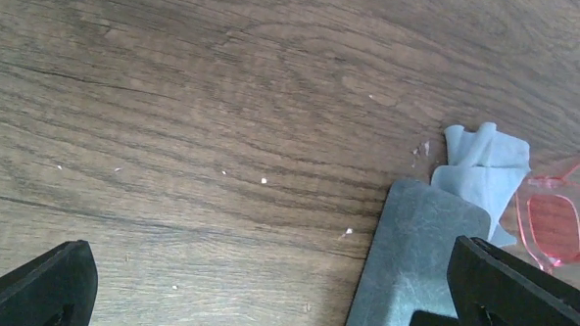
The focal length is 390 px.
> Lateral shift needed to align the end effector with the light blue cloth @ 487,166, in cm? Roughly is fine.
16 centimetres to the right
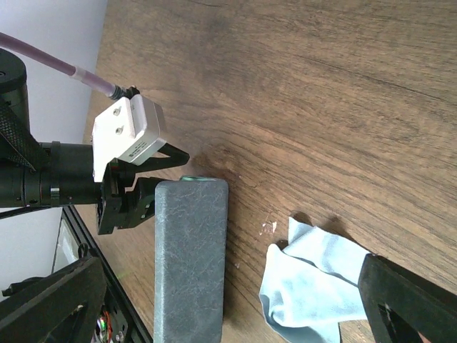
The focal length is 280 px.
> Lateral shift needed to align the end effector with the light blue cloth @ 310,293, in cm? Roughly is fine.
6 centimetres to the right
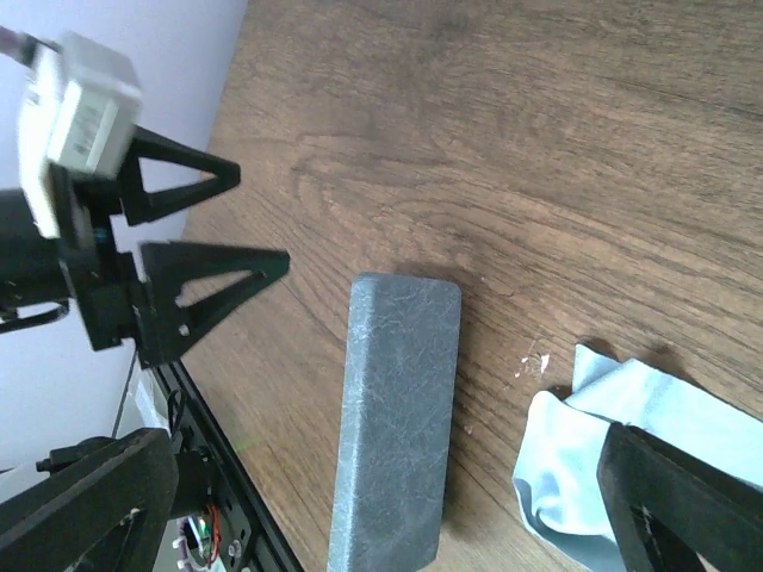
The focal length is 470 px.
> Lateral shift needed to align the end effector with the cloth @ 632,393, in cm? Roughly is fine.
11 centimetres to the right
